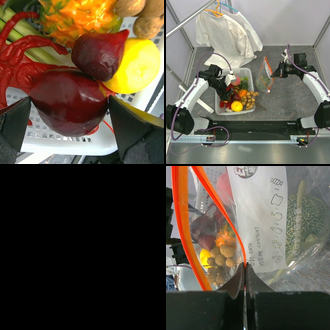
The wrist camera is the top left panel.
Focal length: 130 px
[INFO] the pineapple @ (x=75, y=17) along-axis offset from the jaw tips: 58 mm
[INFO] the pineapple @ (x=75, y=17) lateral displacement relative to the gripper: right: 7 mm
